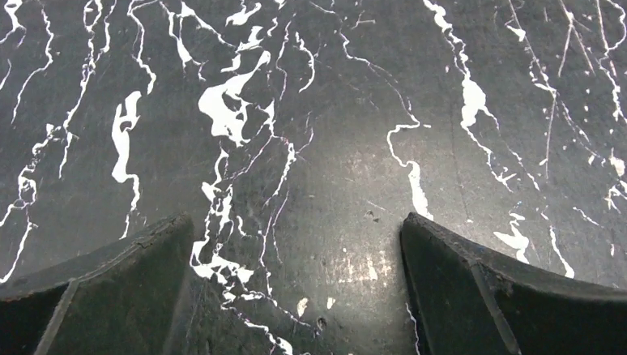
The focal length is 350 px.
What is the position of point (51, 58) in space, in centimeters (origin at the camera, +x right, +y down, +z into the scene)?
(-15.3, -6.9, 19.8)

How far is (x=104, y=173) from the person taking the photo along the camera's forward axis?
0.168 metres

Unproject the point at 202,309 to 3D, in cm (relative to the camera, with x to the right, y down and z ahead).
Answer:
(-4.6, 5.5, 14.3)

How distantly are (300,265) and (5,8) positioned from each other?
0.815 ft

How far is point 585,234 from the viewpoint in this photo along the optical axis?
0.149 meters

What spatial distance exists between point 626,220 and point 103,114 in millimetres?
252

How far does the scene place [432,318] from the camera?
118mm

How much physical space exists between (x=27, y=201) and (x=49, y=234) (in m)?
0.023

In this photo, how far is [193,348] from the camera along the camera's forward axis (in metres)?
0.138

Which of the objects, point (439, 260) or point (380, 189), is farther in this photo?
point (380, 189)

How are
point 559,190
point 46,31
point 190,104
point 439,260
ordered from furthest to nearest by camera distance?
point 46,31 → point 190,104 → point 559,190 → point 439,260

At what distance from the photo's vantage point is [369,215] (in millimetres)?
157

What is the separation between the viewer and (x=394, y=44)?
191mm

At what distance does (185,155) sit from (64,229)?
2.57 inches

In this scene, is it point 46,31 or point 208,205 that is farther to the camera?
point 46,31

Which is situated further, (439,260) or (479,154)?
(479,154)

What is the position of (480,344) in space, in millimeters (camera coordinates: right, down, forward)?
(41, 41, 87)

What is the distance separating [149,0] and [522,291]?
0.241m

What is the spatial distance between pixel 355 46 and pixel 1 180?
19.5 centimetres

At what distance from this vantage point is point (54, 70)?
19.4 cm

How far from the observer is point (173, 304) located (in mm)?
126

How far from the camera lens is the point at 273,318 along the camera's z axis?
0.141 meters

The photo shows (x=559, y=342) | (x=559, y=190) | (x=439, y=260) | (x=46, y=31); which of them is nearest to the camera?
(x=559, y=342)
